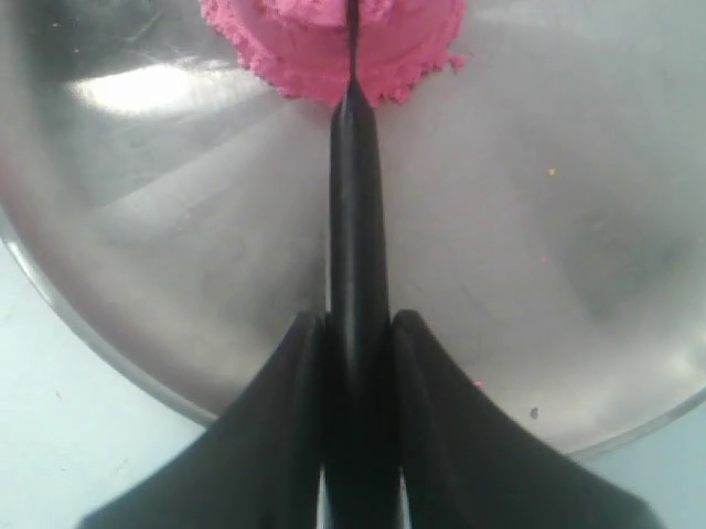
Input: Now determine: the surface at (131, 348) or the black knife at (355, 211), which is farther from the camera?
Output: the surface at (131, 348)
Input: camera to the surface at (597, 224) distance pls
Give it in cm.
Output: 16.6 centimetres
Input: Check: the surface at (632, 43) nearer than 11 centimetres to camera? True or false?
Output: false
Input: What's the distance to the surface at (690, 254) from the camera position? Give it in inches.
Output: 6.5 inches
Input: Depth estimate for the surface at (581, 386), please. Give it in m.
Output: 0.158 metres
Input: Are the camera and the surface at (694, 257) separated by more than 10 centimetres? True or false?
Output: true
